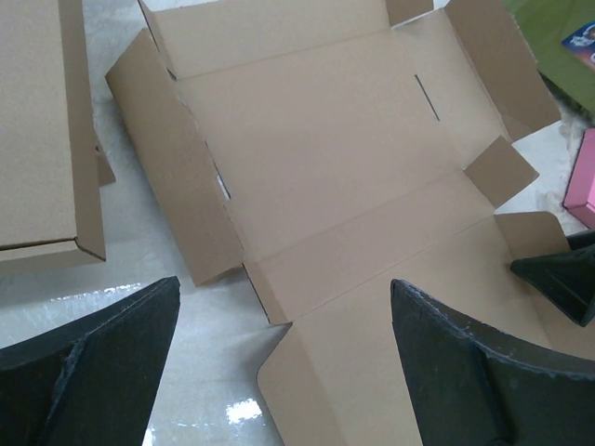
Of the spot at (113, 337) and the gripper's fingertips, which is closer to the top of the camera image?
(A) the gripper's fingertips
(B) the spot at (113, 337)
A
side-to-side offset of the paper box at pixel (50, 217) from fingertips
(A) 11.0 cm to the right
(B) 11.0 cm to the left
B
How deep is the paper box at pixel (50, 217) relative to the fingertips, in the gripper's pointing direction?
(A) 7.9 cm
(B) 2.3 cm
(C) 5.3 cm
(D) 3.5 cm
D
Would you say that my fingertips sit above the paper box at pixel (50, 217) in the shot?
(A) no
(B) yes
A
